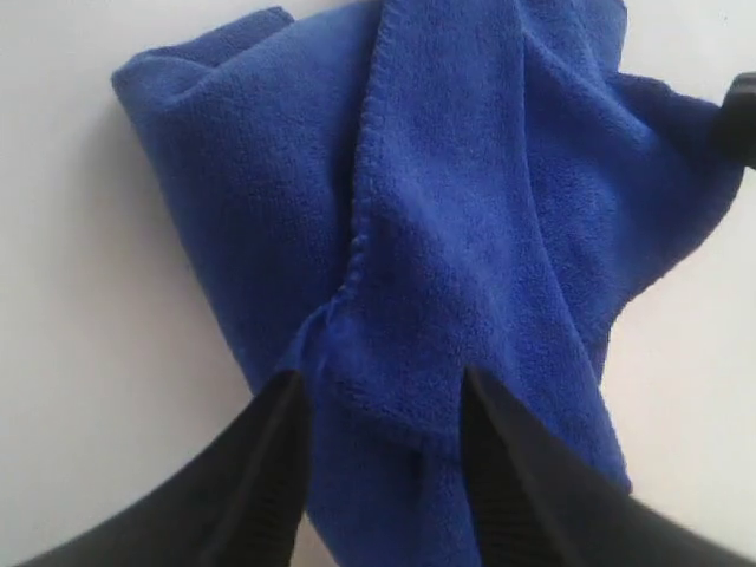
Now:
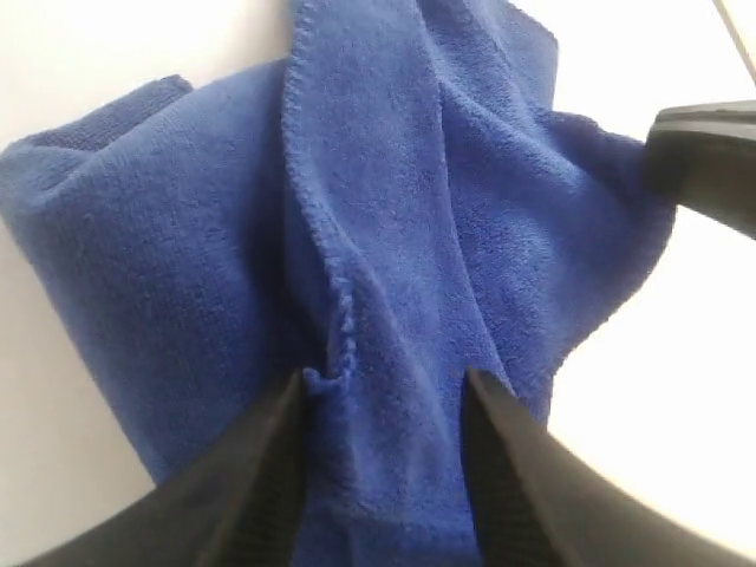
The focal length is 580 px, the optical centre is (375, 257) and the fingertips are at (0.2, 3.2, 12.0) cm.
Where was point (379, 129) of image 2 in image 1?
[465, 68]
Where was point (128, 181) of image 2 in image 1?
[249, 92]
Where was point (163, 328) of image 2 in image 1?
[272, 231]
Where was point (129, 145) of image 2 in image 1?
[249, 61]
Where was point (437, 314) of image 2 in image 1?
[508, 253]
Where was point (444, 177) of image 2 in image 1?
[521, 123]
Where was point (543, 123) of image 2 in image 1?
[612, 84]
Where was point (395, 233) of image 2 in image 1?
[471, 170]
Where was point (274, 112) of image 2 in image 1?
[370, 44]
